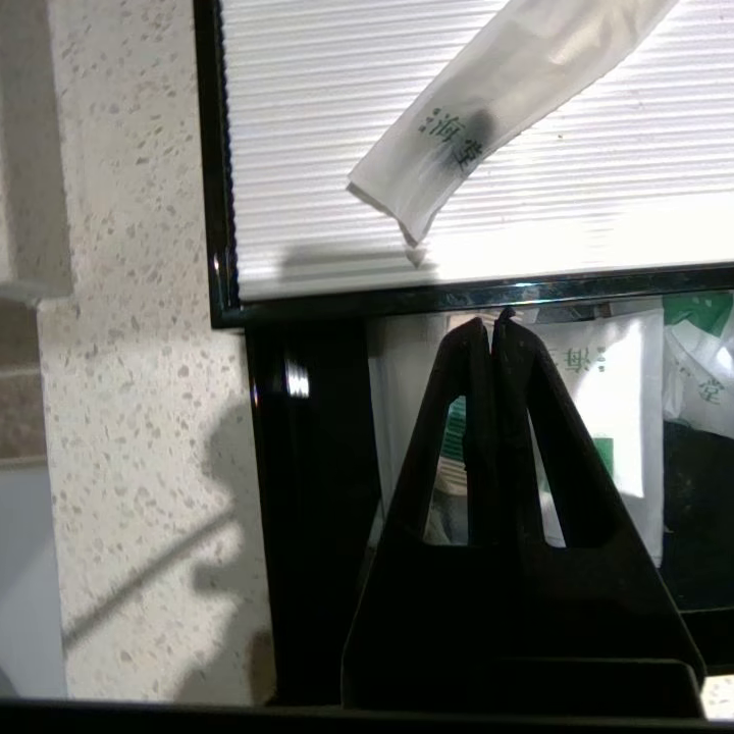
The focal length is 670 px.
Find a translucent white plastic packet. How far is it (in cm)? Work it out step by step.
Location: (549, 44)
Edges: (469, 44), (537, 120)
Apparent size = √((537 − 469)² + (120 − 44)²) = 102 px
Actual size ≈ 3.5 cm
Depth = focal length × actual size ÷ apparent size = 670 × 3.5 ÷ 102 = 23.0 cm
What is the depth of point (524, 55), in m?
0.222
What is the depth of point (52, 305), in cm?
28.6
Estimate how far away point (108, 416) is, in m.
0.283
